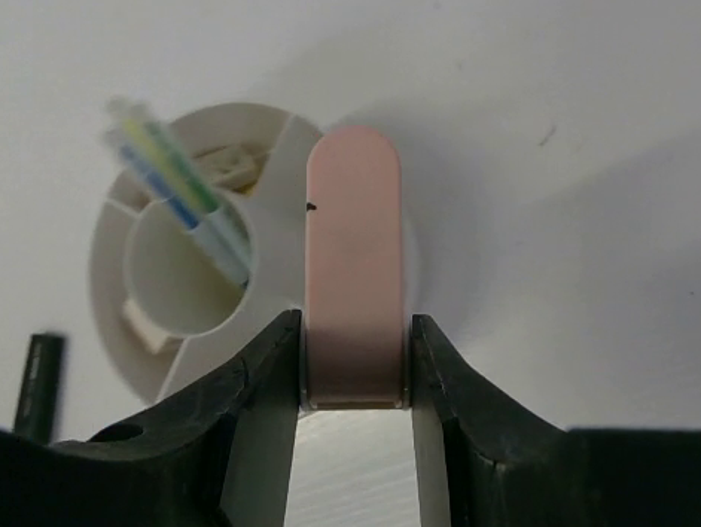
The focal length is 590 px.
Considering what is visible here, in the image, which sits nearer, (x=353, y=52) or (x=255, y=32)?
(x=353, y=52)

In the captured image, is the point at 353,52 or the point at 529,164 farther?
the point at 353,52

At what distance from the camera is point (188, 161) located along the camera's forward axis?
0.213 meters

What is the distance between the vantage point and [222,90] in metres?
0.377

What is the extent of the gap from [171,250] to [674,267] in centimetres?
23.8

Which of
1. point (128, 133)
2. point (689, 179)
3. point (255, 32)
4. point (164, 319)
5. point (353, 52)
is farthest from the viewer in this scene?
point (255, 32)

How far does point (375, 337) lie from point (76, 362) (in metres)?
0.333

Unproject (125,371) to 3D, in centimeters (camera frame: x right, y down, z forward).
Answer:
(-10.3, 4.9, 27.4)

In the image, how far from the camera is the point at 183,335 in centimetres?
23.3

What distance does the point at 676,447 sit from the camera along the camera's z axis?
0.034 m

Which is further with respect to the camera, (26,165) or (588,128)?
(26,165)

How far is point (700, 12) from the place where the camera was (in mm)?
283

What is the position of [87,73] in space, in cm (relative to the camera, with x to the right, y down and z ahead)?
(-18.6, -13.4, 41.7)

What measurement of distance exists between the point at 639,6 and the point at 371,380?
0.288m

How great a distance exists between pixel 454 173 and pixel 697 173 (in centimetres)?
12.1

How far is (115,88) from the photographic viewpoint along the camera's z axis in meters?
0.407

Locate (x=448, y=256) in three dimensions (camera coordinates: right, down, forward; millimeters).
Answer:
(54, -4, 318)

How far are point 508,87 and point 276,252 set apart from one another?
167 mm

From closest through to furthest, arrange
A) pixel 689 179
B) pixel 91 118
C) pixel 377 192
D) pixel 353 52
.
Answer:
pixel 377 192, pixel 689 179, pixel 353 52, pixel 91 118

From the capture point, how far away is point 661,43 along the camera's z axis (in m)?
0.288

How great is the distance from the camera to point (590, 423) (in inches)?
11.30

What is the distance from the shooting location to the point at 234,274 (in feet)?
0.869

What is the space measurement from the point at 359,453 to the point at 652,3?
0.330 metres
